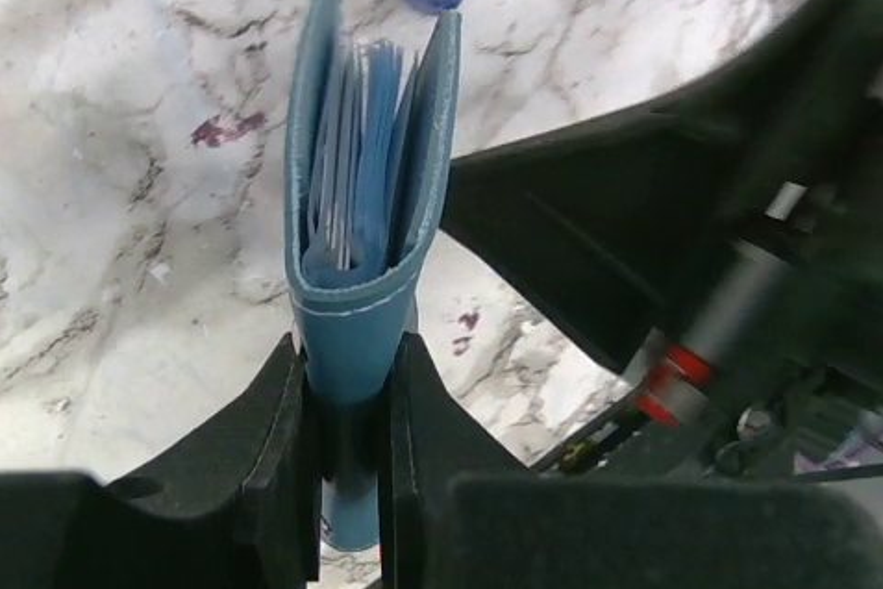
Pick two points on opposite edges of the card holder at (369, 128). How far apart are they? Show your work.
Physical size: about 1.9 cm
Edges: (285, 256), (419, 273)
Size in pixels = sqrt((419 - 285)^2 + (273 - 256)^2) = 135 px
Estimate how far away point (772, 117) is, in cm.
14.5
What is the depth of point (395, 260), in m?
0.107
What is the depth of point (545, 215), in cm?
18.8
